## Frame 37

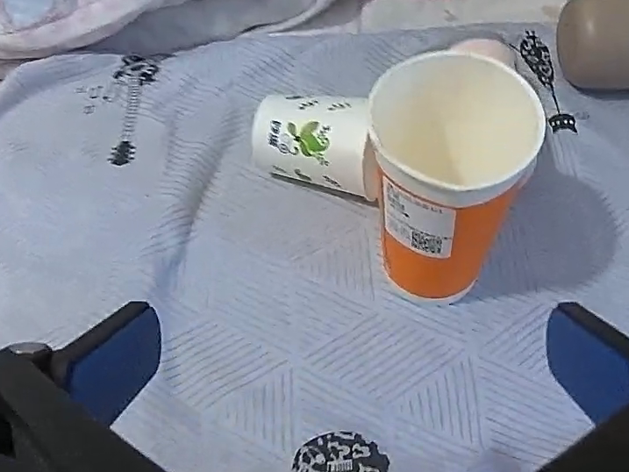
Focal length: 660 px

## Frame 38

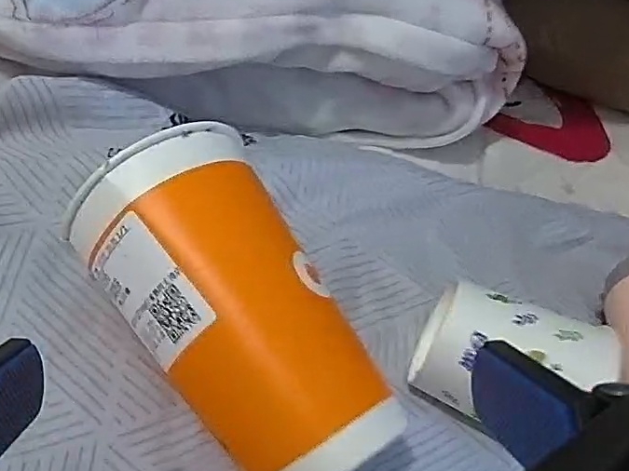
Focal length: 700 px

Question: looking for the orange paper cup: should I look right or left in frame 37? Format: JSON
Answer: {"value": "right"}

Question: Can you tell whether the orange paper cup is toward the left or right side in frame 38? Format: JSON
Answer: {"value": "left"}

